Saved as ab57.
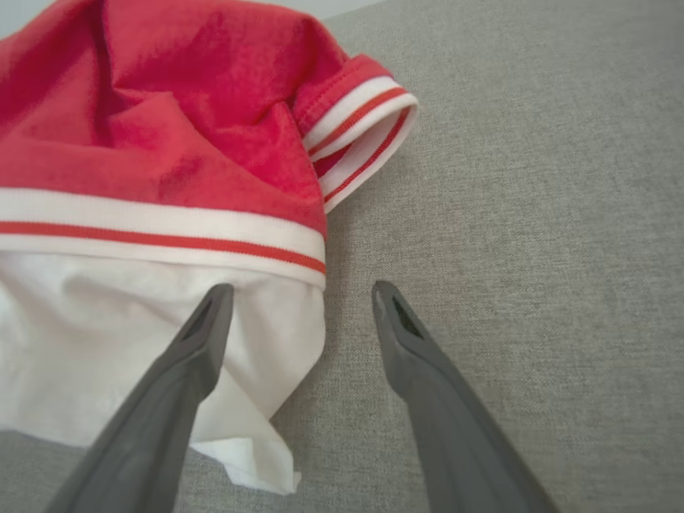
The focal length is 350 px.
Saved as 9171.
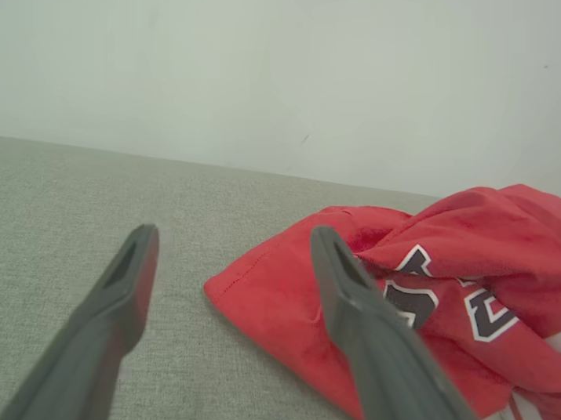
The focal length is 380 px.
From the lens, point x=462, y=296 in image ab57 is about 13.7 cm away.
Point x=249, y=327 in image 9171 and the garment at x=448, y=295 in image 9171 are 10.9 cm apart.
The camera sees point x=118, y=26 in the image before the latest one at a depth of 11.2 cm.
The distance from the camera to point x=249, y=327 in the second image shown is 21.7 cm.
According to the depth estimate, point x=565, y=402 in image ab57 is 11.2 cm from the camera.
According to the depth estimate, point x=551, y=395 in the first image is 11.4 cm from the camera.
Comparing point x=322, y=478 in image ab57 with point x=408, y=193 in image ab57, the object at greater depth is point x=408, y=193 in image ab57.
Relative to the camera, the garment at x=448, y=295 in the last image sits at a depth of 21.7 cm.
